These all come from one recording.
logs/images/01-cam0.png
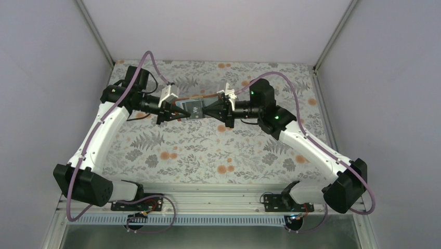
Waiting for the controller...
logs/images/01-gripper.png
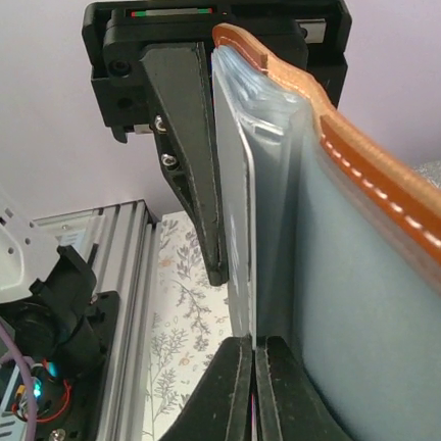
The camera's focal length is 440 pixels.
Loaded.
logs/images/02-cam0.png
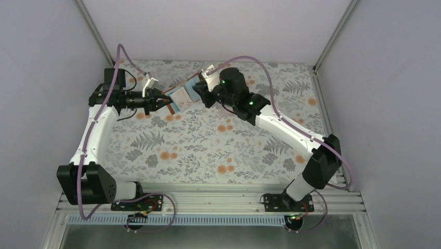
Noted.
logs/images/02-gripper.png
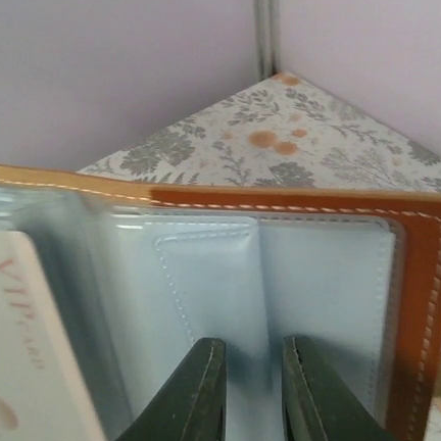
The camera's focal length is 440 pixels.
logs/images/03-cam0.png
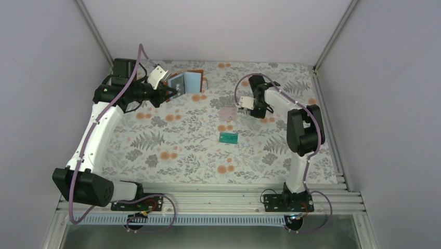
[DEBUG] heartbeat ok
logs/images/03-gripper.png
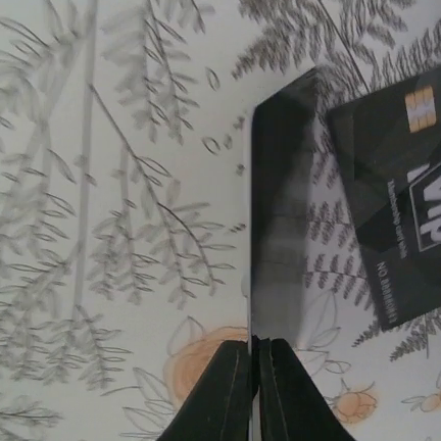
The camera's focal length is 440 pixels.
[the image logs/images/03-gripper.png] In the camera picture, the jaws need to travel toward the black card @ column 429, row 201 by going up.
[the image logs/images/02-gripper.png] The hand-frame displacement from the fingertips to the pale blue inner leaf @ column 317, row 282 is 11 mm right, 22 mm up and 2 mm back.
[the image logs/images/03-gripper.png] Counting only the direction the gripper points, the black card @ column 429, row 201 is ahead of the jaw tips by 53 mm.
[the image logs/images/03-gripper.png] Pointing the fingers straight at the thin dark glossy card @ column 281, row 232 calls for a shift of 6 mm right and 9 mm up.
